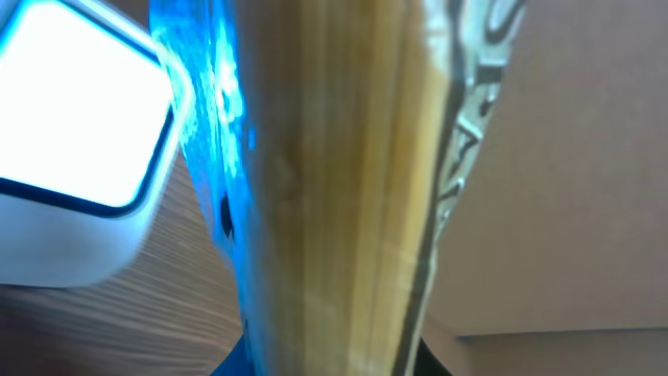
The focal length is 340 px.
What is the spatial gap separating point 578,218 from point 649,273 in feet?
0.622

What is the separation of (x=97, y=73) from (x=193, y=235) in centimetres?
13.9

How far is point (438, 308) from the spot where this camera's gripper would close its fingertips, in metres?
0.577

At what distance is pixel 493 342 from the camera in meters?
0.675

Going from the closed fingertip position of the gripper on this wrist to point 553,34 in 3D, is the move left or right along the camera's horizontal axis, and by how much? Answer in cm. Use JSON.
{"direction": "right", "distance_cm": 13.8}

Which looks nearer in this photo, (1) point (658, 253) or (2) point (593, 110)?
(2) point (593, 110)

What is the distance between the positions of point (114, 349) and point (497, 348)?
0.701 meters

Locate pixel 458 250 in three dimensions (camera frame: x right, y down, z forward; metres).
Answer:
(0.163, 0.081, 0.431)

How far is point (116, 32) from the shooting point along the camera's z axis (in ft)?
0.508

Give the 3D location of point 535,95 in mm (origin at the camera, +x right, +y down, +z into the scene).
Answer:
(148, -66, 243)

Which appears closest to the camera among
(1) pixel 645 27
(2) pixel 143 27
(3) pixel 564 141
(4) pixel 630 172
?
(2) pixel 143 27

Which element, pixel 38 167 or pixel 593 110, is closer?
pixel 38 167

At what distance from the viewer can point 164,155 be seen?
0.569 feet

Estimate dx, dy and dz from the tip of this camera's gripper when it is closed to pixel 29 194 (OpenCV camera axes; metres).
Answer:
(-0.118, -0.032, 0.037)

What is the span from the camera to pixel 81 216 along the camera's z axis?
145mm

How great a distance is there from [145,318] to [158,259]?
3.8 centimetres

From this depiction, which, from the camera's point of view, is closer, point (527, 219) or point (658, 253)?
point (527, 219)

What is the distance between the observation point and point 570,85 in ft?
0.764

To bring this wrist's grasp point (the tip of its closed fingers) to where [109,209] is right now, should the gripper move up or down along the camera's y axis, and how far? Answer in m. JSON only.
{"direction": "up", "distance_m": 0.024}

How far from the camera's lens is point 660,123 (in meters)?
0.251

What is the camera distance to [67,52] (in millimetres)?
141

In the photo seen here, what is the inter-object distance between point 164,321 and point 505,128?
0.287m

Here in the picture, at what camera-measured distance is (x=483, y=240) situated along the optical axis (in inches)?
16.02

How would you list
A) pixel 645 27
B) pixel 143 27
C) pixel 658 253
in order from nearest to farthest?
pixel 143 27 < pixel 645 27 < pixel 658 253

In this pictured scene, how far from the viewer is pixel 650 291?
0.477 m

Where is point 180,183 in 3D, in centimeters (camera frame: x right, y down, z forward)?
(-11.6, -0.3, 26.1)

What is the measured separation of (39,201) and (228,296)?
0.520ft
